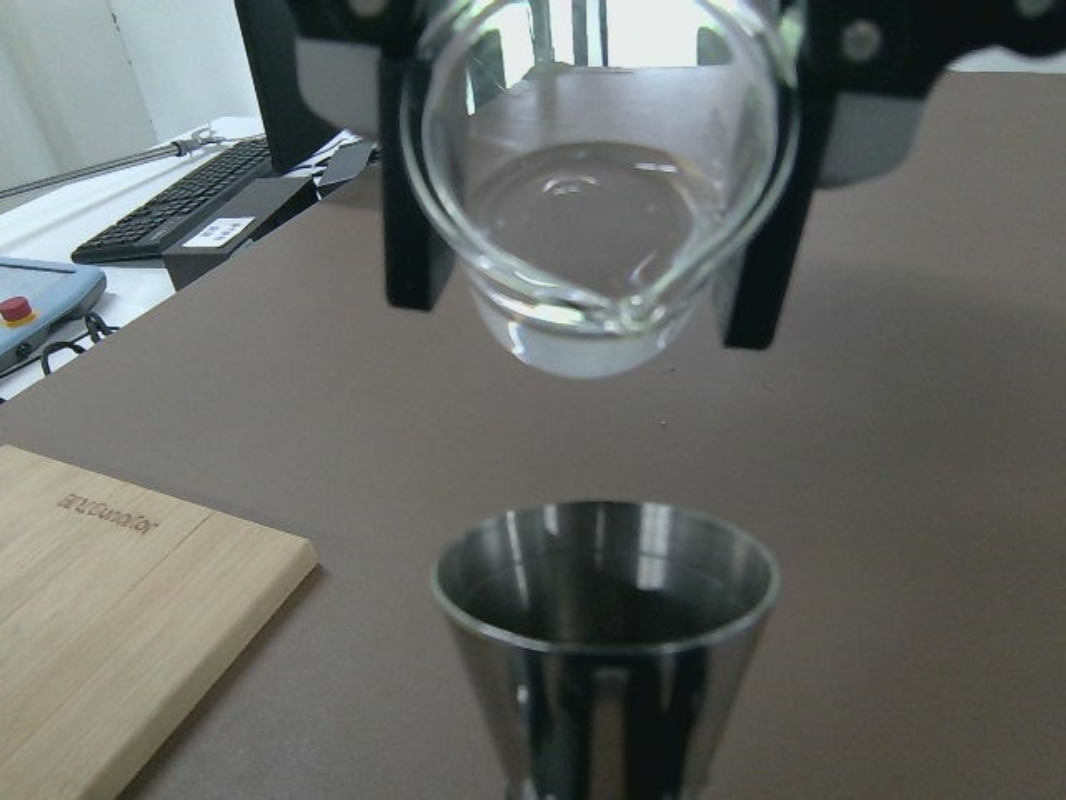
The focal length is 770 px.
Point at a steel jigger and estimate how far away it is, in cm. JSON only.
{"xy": [608, 619], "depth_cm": 11.8}
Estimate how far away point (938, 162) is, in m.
0.765
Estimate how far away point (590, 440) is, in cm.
45.9
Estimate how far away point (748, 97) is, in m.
0.126
